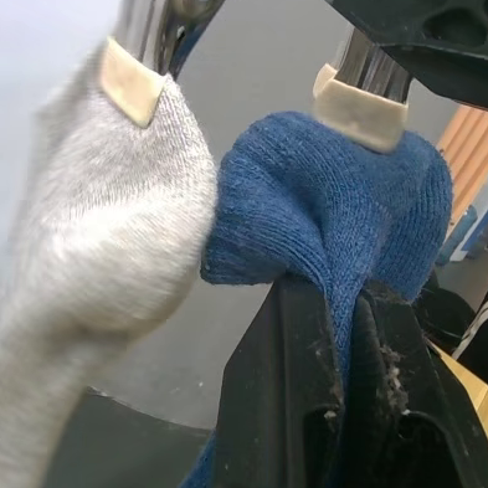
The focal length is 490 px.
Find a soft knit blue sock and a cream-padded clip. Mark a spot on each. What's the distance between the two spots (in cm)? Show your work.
Soft knit blue sock: at (328, 210), depth: about 9.3 cm
Cream-padded clip: at (373, 119), depth: about 10.4 cm
Offset across the image: about 2.3 cm
Depth offset = 10.4 - 9.3 = 1.1 cm
Distance = sqrt(offset across the image^2 + depth offset^2) = sqrt(2.3^2 + 1.1^2) = 2.5 cm
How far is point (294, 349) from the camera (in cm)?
6.7
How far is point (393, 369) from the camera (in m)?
0.07
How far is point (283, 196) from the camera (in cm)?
9.4
